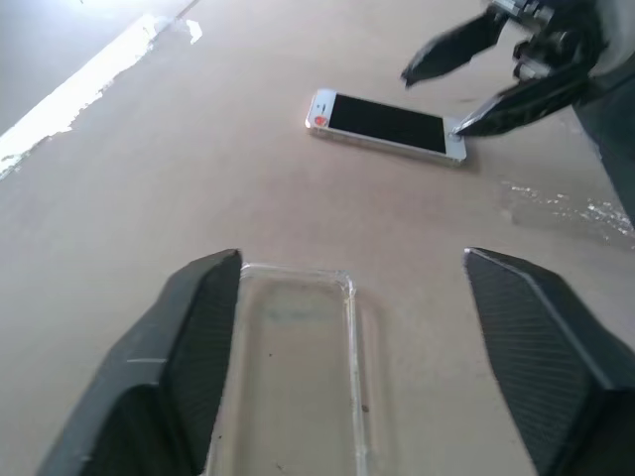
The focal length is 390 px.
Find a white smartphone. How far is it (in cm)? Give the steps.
Pixel: (338, 116)
Endpoints: (309, 109), (464, 146)
Apparent size = sqrt((464 - 309)**2 + (146 - 109)**2) = 159 px
Physical size ~ 12.1 cm
Depth = focal length * physical size / apparent size = 390 * 12.1 / 159 = 29.7 cm
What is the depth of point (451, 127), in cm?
30.6
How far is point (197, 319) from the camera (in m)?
0.069
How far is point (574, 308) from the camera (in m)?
0.066
